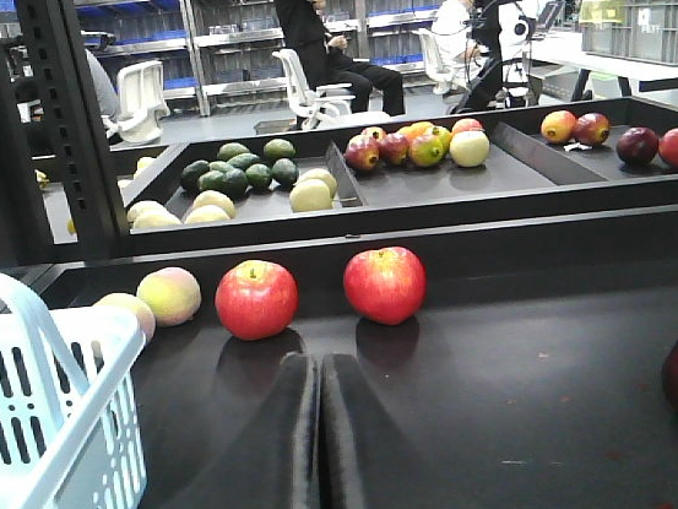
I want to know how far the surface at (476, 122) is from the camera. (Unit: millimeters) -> 1467 mm
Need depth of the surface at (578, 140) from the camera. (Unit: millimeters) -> 1399 mm
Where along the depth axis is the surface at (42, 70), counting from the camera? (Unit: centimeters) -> 74.5 cm
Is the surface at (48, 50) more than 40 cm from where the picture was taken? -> Yep
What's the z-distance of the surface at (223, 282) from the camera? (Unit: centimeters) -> 70.7 cm
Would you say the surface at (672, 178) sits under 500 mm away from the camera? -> Nope
